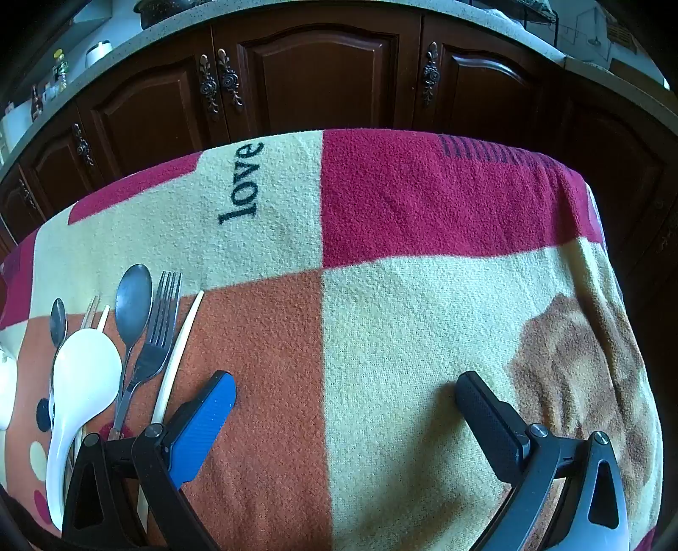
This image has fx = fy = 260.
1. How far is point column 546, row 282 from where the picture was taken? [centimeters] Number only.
13.5
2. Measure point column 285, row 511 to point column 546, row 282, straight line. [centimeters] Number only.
19.4
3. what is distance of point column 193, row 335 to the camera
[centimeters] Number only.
12.3
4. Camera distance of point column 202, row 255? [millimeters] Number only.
139
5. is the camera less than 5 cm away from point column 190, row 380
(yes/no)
No.
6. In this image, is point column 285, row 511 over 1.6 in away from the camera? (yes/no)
Yes.
